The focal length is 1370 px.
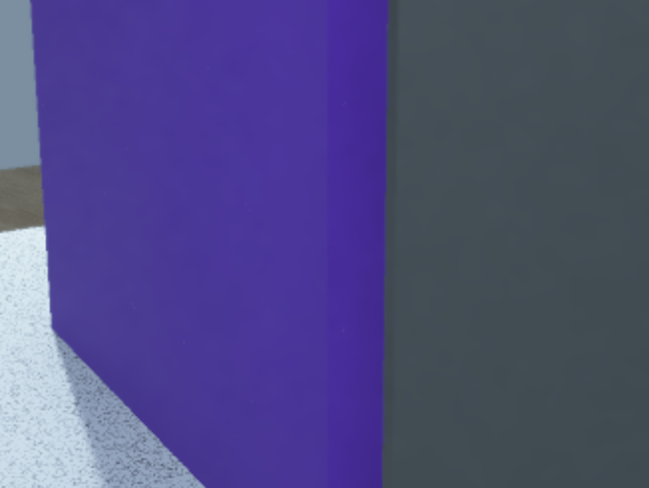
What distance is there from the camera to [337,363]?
475 millimetres

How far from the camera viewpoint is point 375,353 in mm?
481

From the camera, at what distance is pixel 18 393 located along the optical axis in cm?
73.3

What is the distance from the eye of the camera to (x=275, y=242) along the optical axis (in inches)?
19.89
